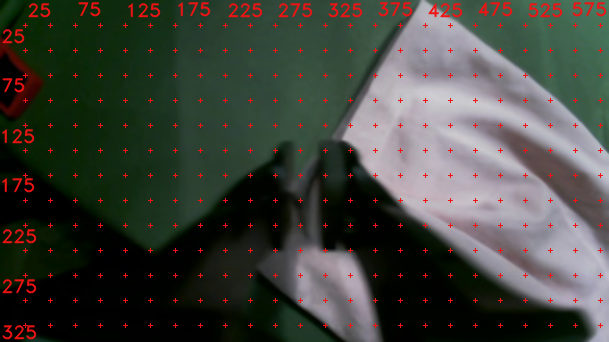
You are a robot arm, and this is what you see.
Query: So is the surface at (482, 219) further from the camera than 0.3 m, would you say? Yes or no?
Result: no
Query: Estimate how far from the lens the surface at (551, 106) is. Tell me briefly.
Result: Around 0.157 m.
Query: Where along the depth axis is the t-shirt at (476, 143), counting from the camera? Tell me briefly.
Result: Roughly 0.155 m.
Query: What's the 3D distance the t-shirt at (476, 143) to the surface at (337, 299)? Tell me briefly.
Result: roughly 0.123 m
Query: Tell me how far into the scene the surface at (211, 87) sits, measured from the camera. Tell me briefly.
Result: About 0.149 m from the camera.
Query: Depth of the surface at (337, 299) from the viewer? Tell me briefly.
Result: Approximately 0.145 m.
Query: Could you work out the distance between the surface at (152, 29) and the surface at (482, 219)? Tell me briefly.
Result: About 0.220 m, straight-line.
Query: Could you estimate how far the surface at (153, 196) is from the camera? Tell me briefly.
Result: 0.145 m, roughly.
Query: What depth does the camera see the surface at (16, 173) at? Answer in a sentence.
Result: I'd estimate 0.140 m.
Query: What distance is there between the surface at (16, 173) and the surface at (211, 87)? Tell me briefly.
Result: Roughly 0.118 m in a straight line.
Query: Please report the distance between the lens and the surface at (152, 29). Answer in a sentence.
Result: That's 0.148 m.
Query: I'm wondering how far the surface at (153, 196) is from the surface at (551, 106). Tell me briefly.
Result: Close to 0.243 m.
